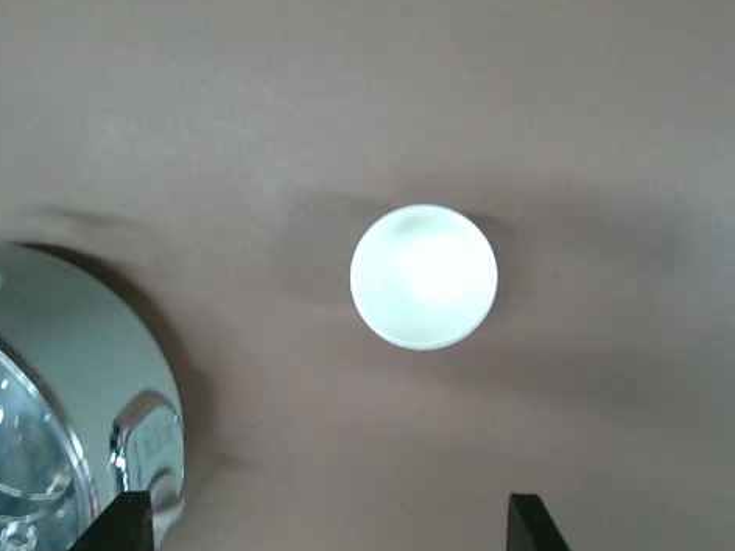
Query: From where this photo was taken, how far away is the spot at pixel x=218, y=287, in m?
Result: It's 0.415 meters away.
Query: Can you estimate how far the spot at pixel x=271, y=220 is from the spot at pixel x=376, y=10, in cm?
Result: That's roughly 14.8 centimeters.
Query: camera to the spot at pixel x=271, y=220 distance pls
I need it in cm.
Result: Its depth is about 40.5 centimeters.
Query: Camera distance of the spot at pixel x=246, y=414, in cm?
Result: The depth is 42.7 centimeters.
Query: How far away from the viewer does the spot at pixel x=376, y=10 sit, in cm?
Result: The camera is 38.0 centimeters from the spot at pixel x=376, y=10.
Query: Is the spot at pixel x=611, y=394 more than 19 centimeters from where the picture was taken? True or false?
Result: true
